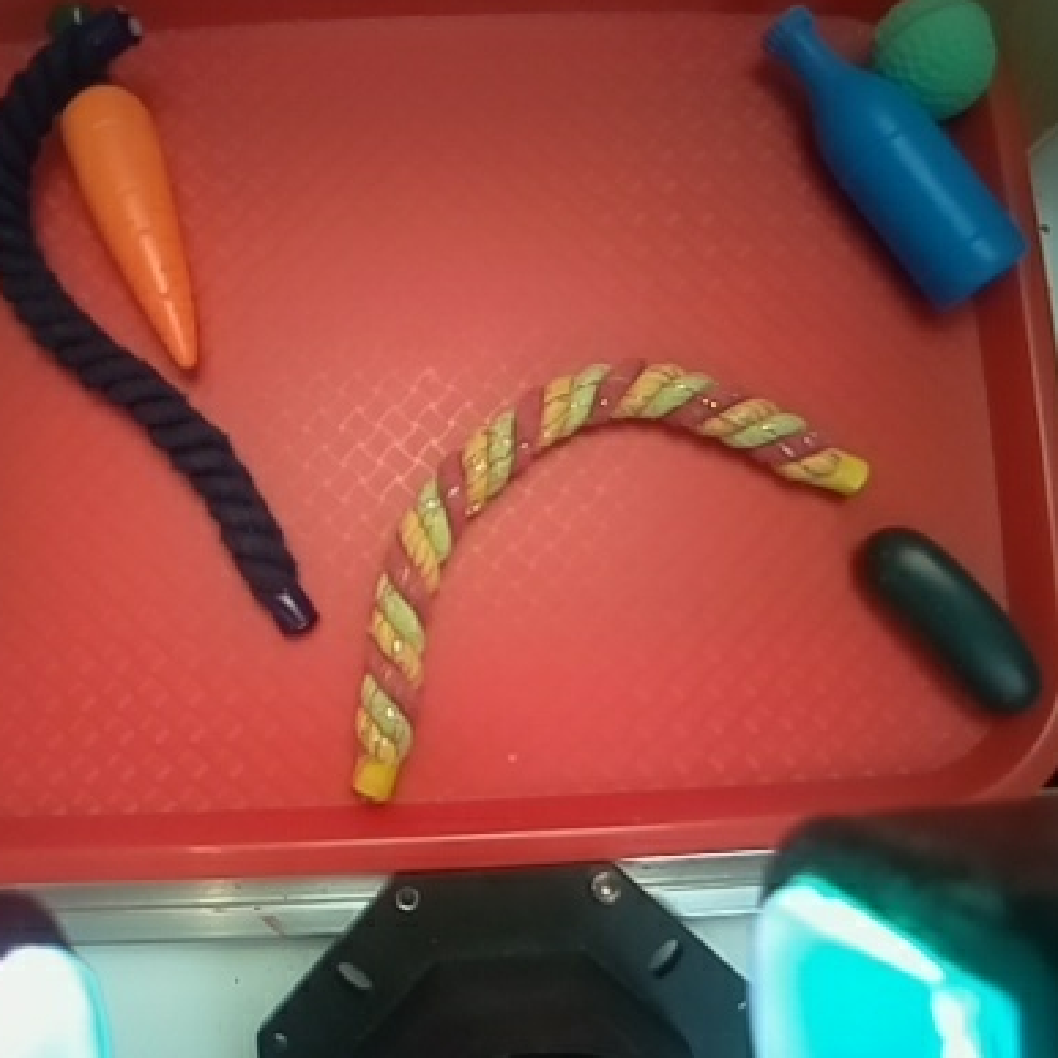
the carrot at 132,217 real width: 2.6 centimeters
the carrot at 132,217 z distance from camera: 27.4 centimeters
